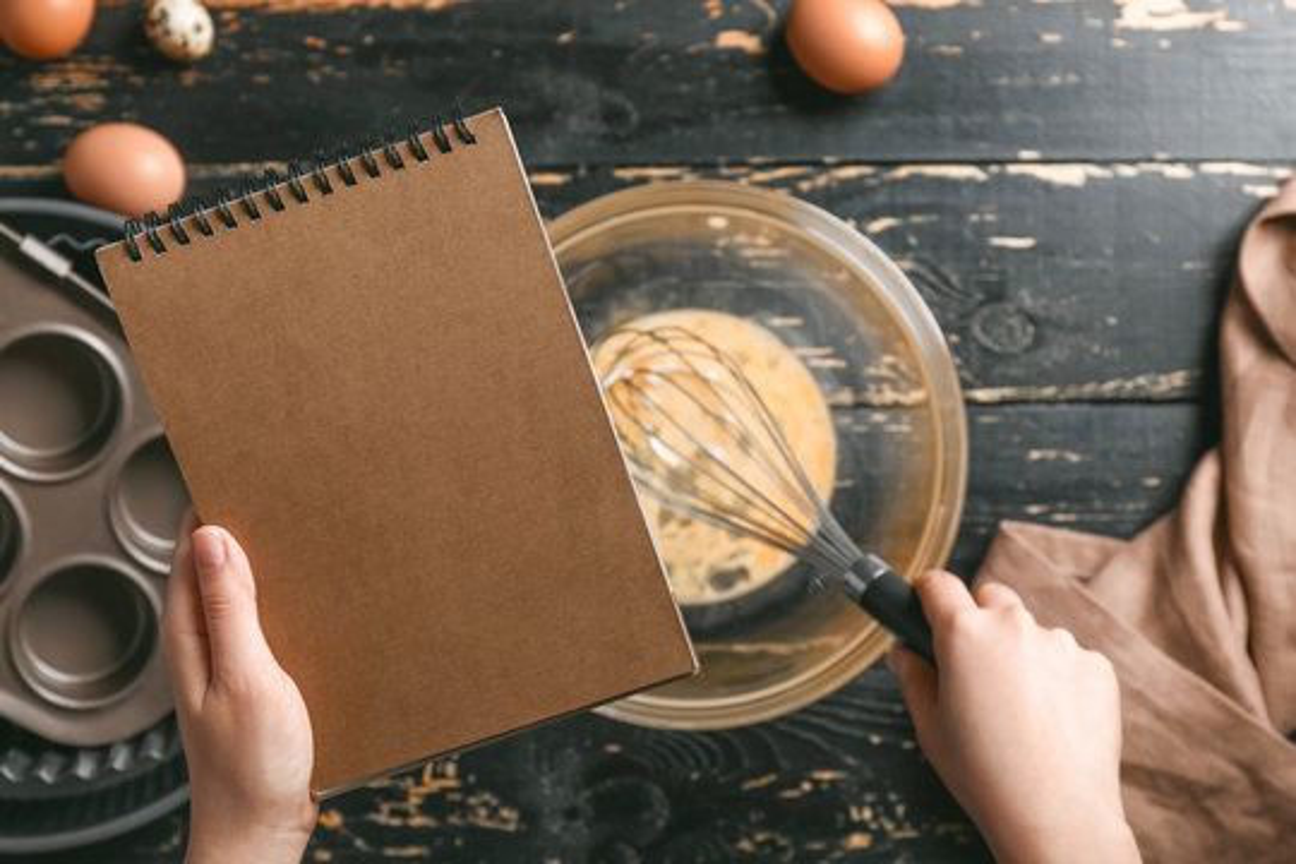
> distance from the spiral notebook at (402, 447) to the whisk at (738, 464)?
a) 20.4 cm
b) 29.4 cm
a
> Find the depth of the whisk at (738, 464).
a) 125.3 cm
b) 67.2 cm
b
> Please tell me the depth of the spiral notebook at (402, 447) as seen from the camera.
a) 23.7 cm
b) 237.4 cm
c) 110.2 cm
d) 51.1 cm
d
> Looking at this photo, what's the depth of the metal spiral binding at (291, 186)?
a) 29.2 cm
b) 85.9 cm
c) 50.1 cm
c
> Quick one: depth of the glass mixing bowl at (853, 380)?
a) 68.3 cm
b) 485.7 cm
c) 131.4 cm
d) 252.6 cm
a
